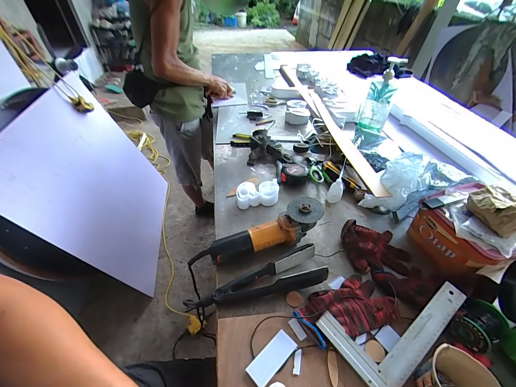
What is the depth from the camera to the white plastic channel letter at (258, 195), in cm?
73.0
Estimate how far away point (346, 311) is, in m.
0.475
